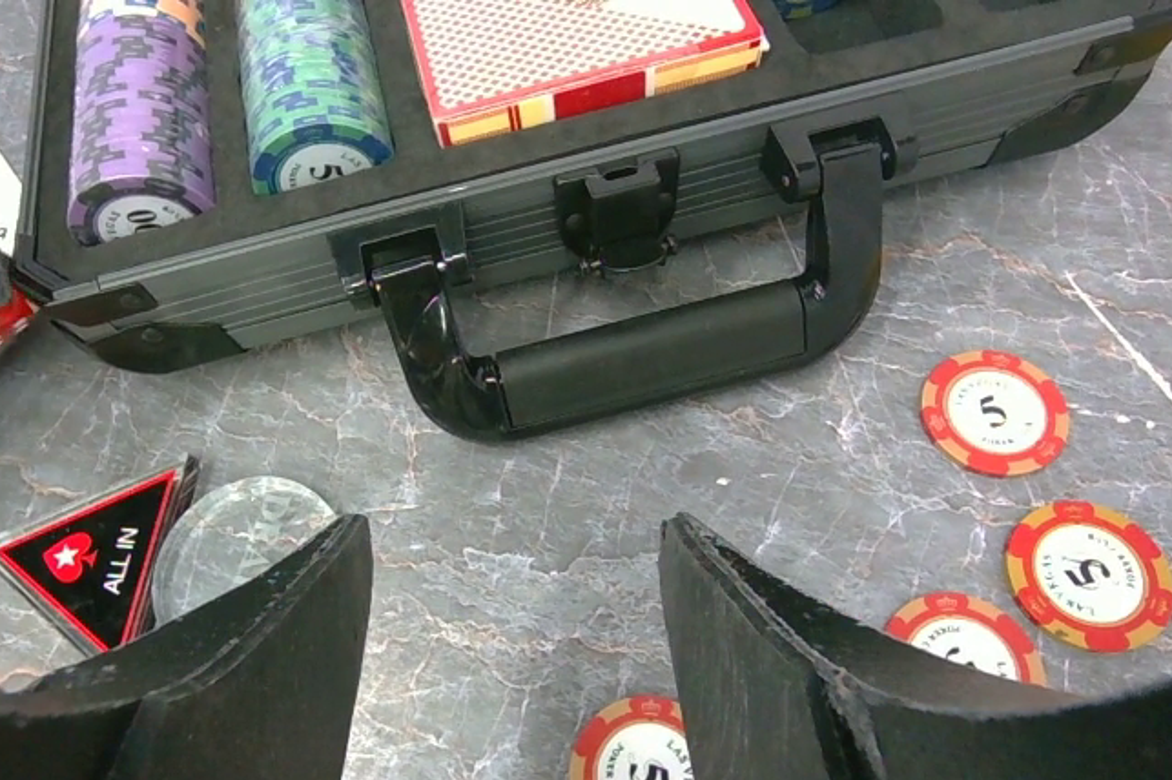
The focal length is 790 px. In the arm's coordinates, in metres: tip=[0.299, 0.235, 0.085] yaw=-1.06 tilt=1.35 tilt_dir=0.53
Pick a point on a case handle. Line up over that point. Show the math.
Case handle: at (529, 390)
Going straight down, the gripper lands at: (543, 621)
Offset right in the image ≈ -0.001 m
Offset up in the image ≈ 0.059 m
Image right, in the arm's axes = (cos(yaw), sin(yaw)) = (cos(-1.06), sin(-1.06)) = (0.489, -0.872)
Image up, in the arm's axes = (-sin(yaw), cos(yaw)) = (0.872, 0.489)
Move = offset right × image right + offset up × image up = -0.001 × (0.489, -0.872) + 0.059 × (0.872, 0.489) = (0.051, 0.030) m
Goal = tip + move = (0.299, 0.235) + (0.051, 0.030) = (0.350, 0.265) m
Length of the move = √(0.051² + 0.030²) = 0.059 m
Lined up to begin with (within 0.02 m)? 0.059 ≥ 0.02, so no
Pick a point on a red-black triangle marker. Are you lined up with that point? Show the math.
Red-black triangle marker: at (79, 556)
Going straight down, the gripper lands at: (543, 621)
Offset right in the image ≈ -0.136 m
Offset up in the image ≈ 0.020 m
Image right, in the arm's axes = (cos(yaw), sin(yaw)) = (cos(-1.06), sin(-1.06)) = (0.489, -0.872)
Image up, in the arm's axes = (-sin(yaw), cos(yaw)) = (0.872, 0.489)
Move = offset right × image right + offset up × image up = -0.136 × (0.489, -0.872) + 0.020 × (0.872, 0.489) = (-0.049, 0.128) m
Goal = tip + move = (0.299, 0.235) + (-0.049, 0.128) = (0.250, 0.363) m
Length of the move = √((-0.049)² + 0.128²) = 0.137 m
Lined up (within 0.02 m)? 0.137 ≥ 0.02, so no
